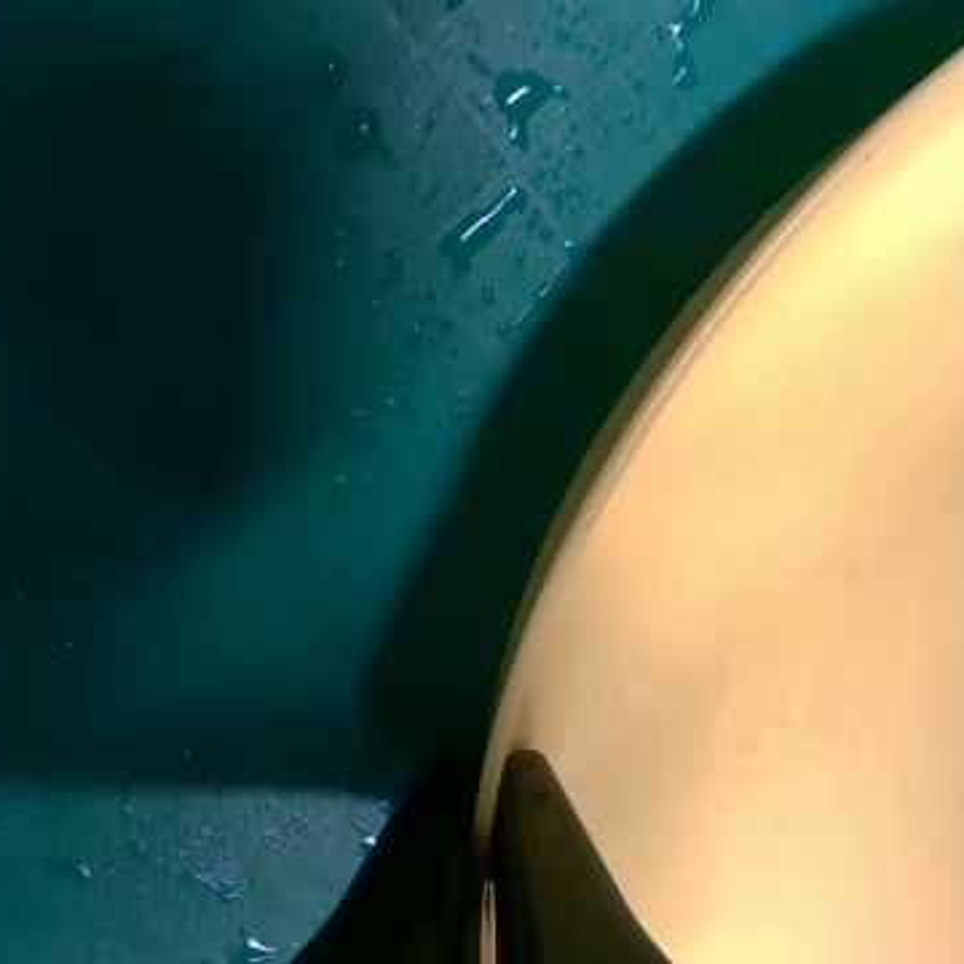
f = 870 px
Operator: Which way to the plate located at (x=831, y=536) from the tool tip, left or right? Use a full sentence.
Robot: For alignment with the plate located at (x=831, y=536), the direction of travel is right.
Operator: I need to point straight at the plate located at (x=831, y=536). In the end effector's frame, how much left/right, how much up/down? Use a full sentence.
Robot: To center the plate located at (x=831, y=536) on the tool axis, the gripper moves 41 millimeters right and 23 millimeters up.
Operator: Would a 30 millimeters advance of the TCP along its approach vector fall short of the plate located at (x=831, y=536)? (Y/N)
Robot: N.
